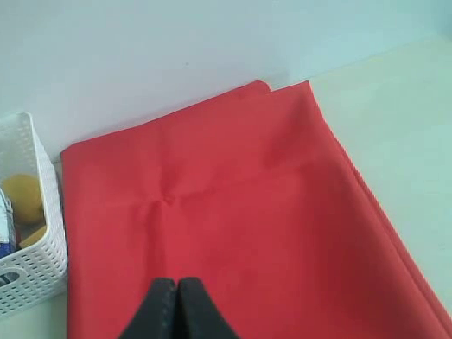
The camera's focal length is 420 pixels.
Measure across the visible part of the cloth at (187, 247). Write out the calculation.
Actual size ≈ 30.9 cm
Endpoints: (69, 247), (404, 247)
Apparent size = 404 − 69 = 335 px
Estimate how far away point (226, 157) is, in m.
0.484
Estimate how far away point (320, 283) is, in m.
0.363
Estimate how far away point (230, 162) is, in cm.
48.0
